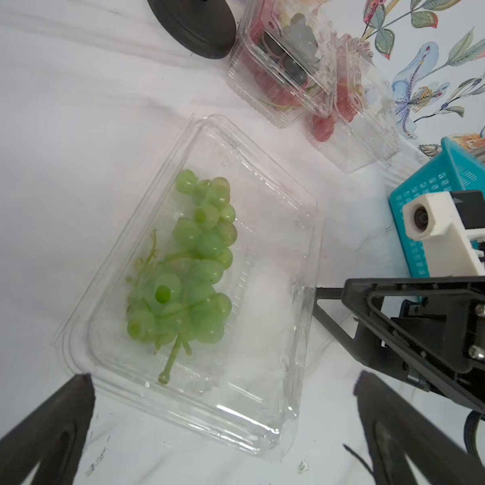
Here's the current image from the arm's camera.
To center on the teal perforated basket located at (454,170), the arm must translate right.
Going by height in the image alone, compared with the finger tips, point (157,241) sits higher.
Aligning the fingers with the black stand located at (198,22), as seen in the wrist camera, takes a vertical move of 5.8 inches up.
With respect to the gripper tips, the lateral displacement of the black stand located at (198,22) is 1.2 inches left.
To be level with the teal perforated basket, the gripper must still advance 11.8 inches.
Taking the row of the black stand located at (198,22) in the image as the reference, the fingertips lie below it.
